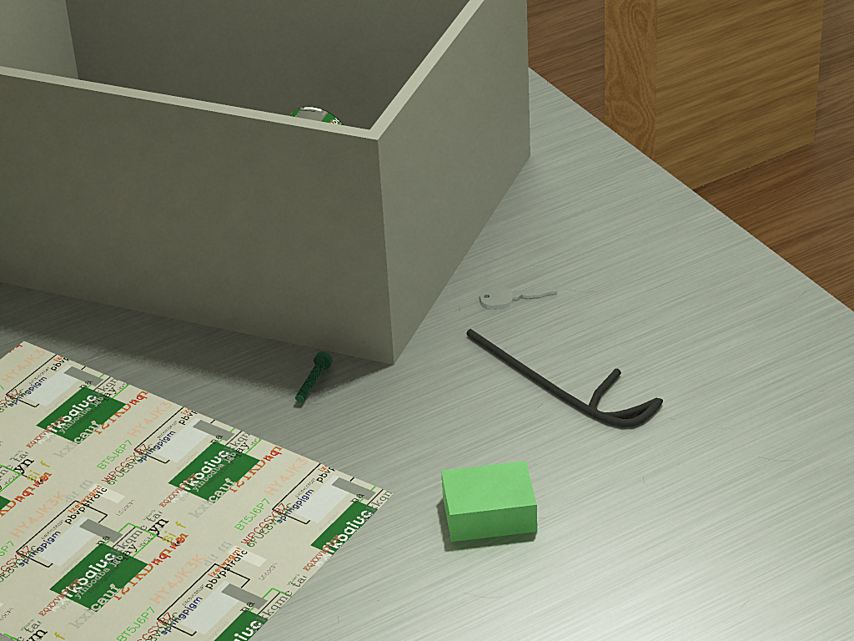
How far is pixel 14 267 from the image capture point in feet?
4.854

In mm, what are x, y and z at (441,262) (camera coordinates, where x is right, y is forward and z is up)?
(10, 1448, 39)

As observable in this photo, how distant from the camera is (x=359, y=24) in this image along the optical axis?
5.141ft

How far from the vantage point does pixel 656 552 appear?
1.247 metres

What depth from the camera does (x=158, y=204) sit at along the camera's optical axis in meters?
1.395

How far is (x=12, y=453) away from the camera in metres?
1.345

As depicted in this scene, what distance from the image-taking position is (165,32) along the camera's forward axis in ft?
5.377

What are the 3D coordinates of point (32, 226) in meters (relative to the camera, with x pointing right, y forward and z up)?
(-0.262, 1.450, 0.062)

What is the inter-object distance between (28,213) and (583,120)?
0.429m

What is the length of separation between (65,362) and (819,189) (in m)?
1.866

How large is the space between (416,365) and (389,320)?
0.038 meters

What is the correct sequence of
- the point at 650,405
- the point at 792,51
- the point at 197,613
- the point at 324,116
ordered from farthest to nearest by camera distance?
the point at 792,51 > the point at 324,116 > the point at 650,405 > the point at 197,613

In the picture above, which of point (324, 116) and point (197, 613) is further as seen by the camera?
point (324, 116)

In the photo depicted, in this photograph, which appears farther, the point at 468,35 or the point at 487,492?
the point at 468,35

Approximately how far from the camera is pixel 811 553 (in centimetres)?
123.9

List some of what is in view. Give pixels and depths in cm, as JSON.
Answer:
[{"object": "bolt", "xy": [320, 365], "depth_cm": 138.9}]

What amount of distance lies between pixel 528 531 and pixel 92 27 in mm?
615

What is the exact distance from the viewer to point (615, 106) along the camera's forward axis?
10.083 ft
